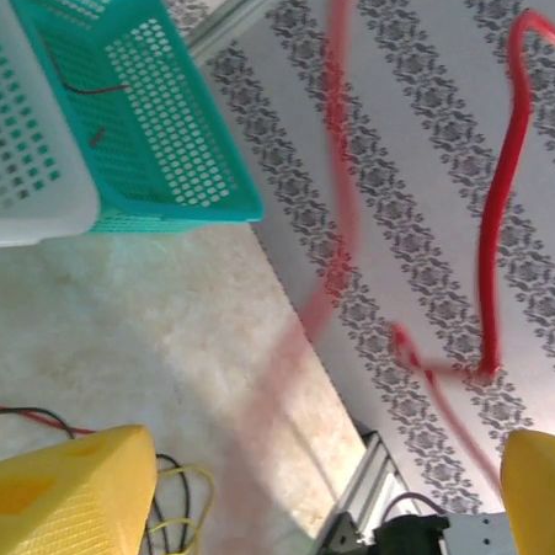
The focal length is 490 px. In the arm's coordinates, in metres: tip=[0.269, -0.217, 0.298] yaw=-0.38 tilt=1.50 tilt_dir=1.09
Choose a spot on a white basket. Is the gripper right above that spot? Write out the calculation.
White basket: at (16, 186)
Where the gripper would land: left of the picture
Offset right in the picture ≈ -0.083 m, after correcting for the viewing angle (in raw pixels, the point is right of the landing spot)
Offset up in the picture ≈ 0.259 m
Picture right, in the arm's axes = (cos(yaw), sin(yaw)) = (cos(-0.38), sin(-0.38)) = (0.929, -0.371)
Picture up, in the arm's axes = (-sin(yaw), cos(yaw)) = (0.371, 0.929)
Move = offset right * picture right + offset up * picture up = -0.083 * (0.929, -0.371) + 0.259 * (0.371, 0.929) = (0.019, 0.271) m
Target = tip + move = (0.269, -0.217) + (0.019, 0.271) = (0.288, 0.054) m
Distance to move = sqrt(0.019^2 + 0.271^2) = 0.272 m
Lined up (within 0.02 m)? 0.272 >= 0.02, so no
